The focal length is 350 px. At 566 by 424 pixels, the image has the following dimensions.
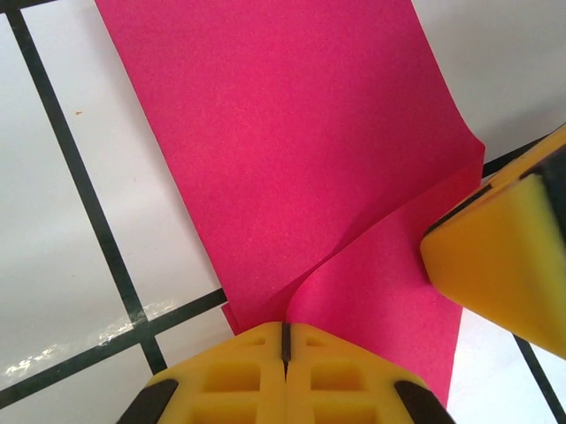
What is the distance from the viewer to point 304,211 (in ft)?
0.332

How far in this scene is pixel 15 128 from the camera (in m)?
0.094

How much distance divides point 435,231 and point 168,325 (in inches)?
2.89

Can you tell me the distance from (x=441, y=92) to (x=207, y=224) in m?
0.089

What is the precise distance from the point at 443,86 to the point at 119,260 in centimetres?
11.6

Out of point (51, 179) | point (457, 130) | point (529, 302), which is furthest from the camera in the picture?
point (457, 130)

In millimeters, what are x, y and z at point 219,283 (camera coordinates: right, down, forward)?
(-17, 19, 96)

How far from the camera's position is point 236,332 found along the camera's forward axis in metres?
0.095

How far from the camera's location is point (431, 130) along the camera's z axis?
0.374 ft

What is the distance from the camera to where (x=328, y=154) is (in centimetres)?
10.6

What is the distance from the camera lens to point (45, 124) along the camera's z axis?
95mm

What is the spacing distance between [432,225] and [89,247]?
0.094 meters

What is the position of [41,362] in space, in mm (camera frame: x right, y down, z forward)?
(-60, 37, 86)

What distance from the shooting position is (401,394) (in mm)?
60

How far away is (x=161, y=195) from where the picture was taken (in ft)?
0.320

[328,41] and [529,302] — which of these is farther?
[328,41]

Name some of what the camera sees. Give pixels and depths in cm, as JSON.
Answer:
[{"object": "paper", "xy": [291, 149], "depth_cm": 10.5}]

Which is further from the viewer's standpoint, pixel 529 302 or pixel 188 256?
pixel 188 256
